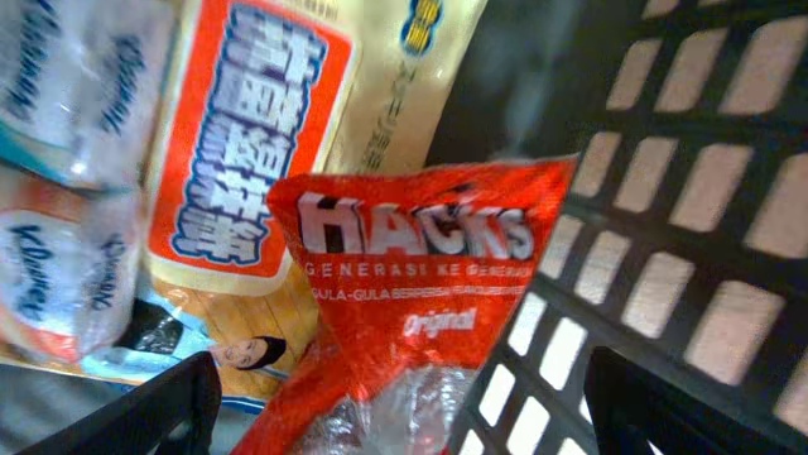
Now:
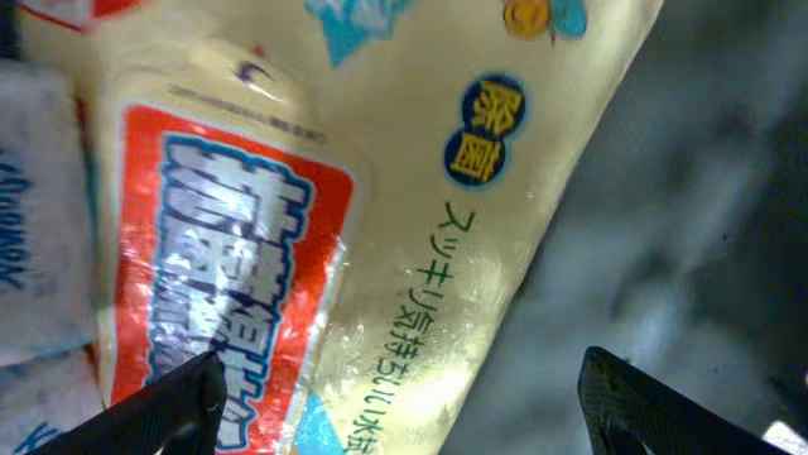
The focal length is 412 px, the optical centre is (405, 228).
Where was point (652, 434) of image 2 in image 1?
on the gripper
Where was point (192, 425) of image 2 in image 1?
on the gripper
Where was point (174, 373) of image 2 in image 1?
on the gripper
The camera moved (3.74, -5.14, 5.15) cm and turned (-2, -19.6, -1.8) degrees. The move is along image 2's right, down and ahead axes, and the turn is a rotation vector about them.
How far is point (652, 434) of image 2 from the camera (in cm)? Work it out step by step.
Same point in image 1: it moves with the camera, so can't triangulate
Estimated depth ~ 6.7 cm
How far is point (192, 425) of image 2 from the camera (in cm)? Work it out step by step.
Same point in image 1: it moves with the camera, so can't triangulate
Estimated depth ~ 8.4 cm
